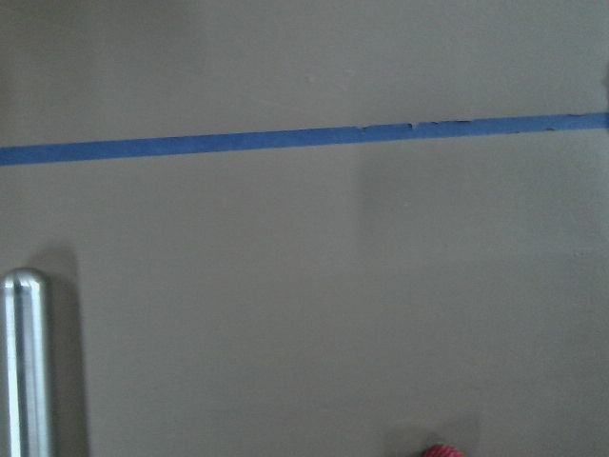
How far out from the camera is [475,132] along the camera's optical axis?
26.5 centimetres

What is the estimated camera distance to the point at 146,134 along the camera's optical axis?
9.52 inches

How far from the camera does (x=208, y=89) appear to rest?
0.804ft

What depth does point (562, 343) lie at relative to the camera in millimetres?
277

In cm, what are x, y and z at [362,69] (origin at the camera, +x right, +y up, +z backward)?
(3.3, 9.3, -25.5)

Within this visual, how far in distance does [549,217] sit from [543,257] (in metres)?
0.025

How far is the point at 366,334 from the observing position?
10.28 inches

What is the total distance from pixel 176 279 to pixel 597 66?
11.23 inches

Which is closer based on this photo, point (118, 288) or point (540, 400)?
point (118, 288)

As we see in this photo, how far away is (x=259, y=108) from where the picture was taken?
0.817 ft

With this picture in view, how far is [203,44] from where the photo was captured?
24.4 centimetres

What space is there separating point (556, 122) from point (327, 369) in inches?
8.06

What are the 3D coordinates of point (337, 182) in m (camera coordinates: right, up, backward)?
(0.019, 0.028, -0.256)

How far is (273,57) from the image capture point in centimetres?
24.9

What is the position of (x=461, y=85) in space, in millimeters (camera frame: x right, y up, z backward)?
(93, 87, -263)

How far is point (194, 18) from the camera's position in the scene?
0.243 meters

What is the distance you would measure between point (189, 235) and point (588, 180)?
24.6 cm

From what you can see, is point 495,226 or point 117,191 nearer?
point 117,191

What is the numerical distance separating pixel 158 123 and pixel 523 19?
0.224 meters

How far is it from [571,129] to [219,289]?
235 mm

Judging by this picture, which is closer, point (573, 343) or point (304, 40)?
point (304, 40)
